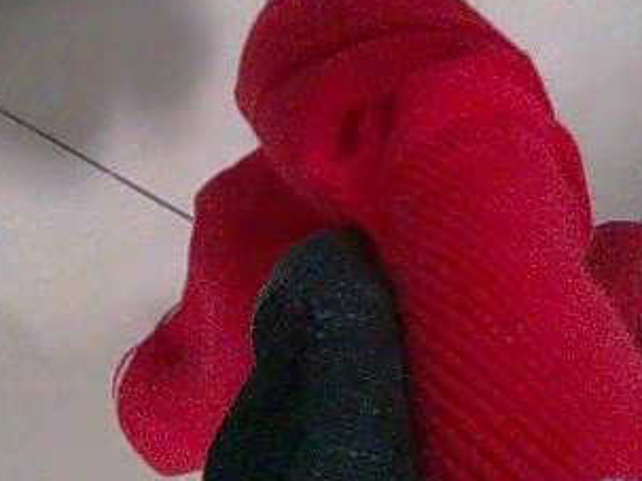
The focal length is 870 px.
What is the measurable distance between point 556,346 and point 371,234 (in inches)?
0.88

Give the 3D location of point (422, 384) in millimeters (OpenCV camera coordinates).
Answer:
(7, 10, 63)

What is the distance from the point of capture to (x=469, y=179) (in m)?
0.07

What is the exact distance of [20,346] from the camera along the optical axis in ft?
2.35

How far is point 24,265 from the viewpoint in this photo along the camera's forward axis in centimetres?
72.2

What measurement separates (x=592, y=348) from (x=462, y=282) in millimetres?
11

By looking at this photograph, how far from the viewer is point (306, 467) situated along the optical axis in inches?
2.29

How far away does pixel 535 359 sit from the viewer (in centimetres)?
6.1

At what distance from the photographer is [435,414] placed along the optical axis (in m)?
0.06

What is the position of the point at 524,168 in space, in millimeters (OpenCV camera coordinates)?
(18, -6, 75)

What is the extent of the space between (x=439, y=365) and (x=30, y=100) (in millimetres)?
743

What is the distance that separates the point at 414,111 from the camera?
0.08 metres

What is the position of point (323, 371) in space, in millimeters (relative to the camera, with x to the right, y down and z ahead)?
(0, 9, 63)

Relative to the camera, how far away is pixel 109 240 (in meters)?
0.71

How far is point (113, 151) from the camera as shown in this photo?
724mm
